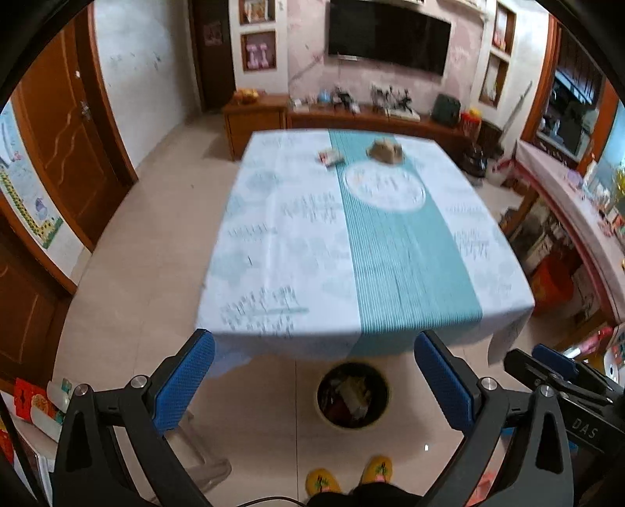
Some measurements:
3D distance between the wooden TV cabinet at (352, 117) and the round trash bin at (352, 396):
72.3 inches
depth of the round trash bin at (352, 396):
27.1 inches
depth of the table at (297, 242):
16.4 inches
measured depth of the wooden TV cabinet at (352, 117):
63.6 inches
the spot at (267, 112) to the spot at (167, 317) depth separation:
18.7 inches
proximity winner the small pink-and-white packet at (330, 157) vs the spot at (271, 72):
the small pink-and-white packet at (330, 157)
